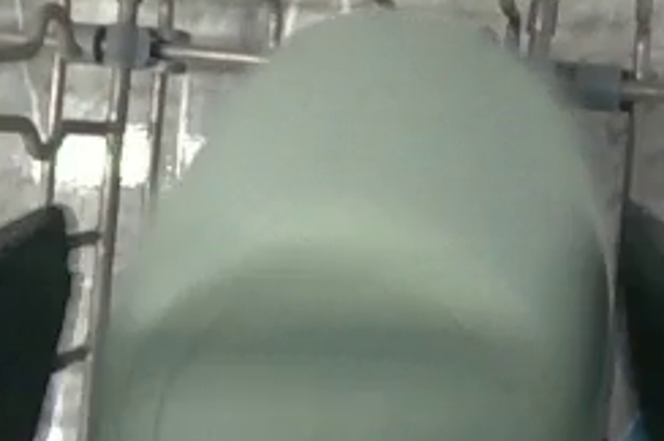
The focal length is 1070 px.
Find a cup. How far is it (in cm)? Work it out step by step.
Pixel: (352, 363)
Opposite edges: (111, 325), (606, 347)
Span in pixels = sqrt((606 - 111)**2 + (347 - 325)**2) = 495 px
Actual span ~ 5.9 cm
Depth = focal length * actual span / span in pixels = 1070 * 5.9 / 495 = 12.8 cm
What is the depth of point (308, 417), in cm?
12.3
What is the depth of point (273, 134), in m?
0.138
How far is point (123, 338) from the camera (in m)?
0.128
